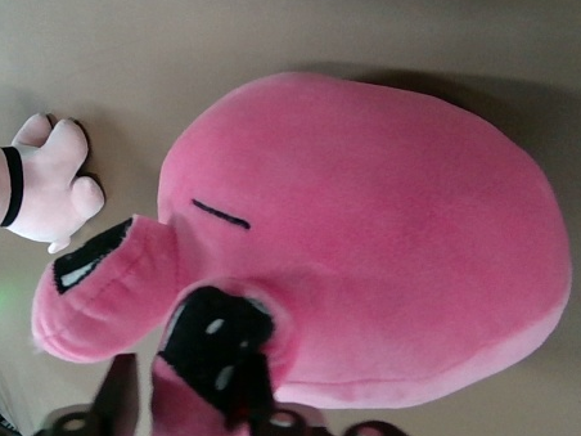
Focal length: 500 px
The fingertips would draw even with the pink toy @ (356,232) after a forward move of 10 mm.
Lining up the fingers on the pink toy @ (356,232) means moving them 57 mm right and 48 mm up.
